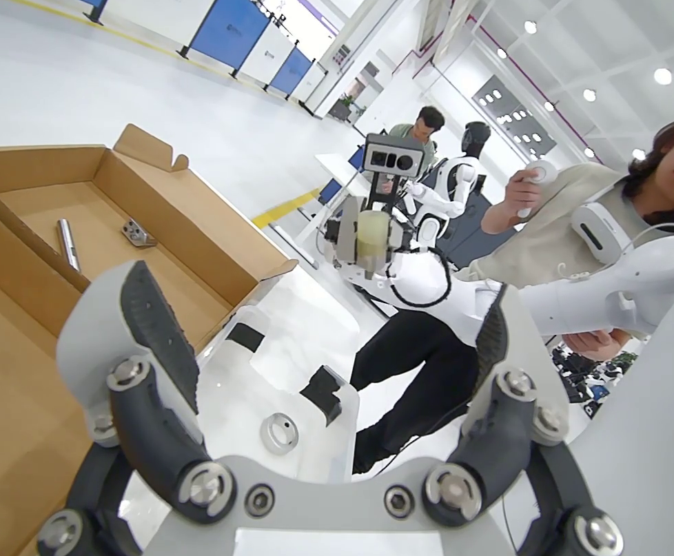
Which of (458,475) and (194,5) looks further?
(194,5)

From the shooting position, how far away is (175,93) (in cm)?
276.1

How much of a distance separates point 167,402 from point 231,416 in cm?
36.3

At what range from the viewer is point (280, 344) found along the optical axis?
565mm

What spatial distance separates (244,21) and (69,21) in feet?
6.89

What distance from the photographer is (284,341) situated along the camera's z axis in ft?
1.90

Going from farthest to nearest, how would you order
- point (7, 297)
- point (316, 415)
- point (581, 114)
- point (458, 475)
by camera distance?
point (581, 114) → point (316, 415) → point (7, 297) → point (458, 475)

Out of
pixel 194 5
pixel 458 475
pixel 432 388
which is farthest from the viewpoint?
pixel 194 5

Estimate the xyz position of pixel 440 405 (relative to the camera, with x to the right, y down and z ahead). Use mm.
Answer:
(301, 370, 965)

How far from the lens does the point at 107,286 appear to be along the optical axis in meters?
0.08

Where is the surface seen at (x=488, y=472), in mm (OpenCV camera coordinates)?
(30, 38, 65)

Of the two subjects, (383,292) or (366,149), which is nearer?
(366,149)

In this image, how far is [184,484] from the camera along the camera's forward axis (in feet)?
0.20

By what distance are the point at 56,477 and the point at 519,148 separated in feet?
24.49

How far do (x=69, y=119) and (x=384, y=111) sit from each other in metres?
5.80

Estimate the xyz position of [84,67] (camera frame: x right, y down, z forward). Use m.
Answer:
(-1.663, -1.383, 1.997)

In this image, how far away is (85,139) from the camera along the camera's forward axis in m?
1.57

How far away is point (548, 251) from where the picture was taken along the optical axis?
2.458 feet

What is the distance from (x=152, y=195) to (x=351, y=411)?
1.405ft

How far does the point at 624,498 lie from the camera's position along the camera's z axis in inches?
10.81

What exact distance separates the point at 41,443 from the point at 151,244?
1.013 ft

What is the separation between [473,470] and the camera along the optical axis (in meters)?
0.07

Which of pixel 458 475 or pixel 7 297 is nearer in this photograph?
pixel 458 475
